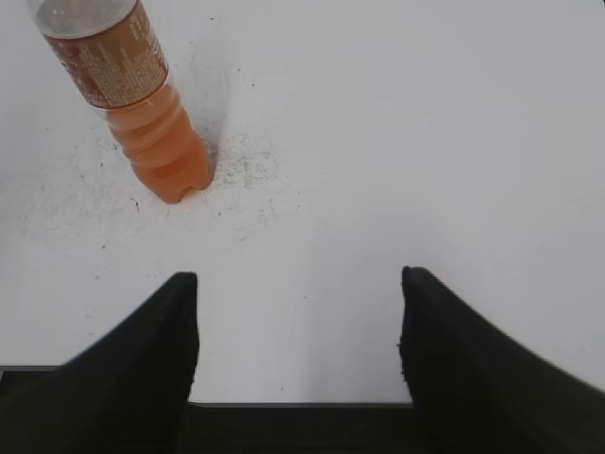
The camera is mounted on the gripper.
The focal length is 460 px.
left or right of the gripper, the orange label?
left

Along the gripper's axis, how far is the orange label ahead of the jaws?
approx. 19 cm

Compute the distance along the gripper's forward axis from the finger tips to the bottle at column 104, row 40.
approx. 18 cm

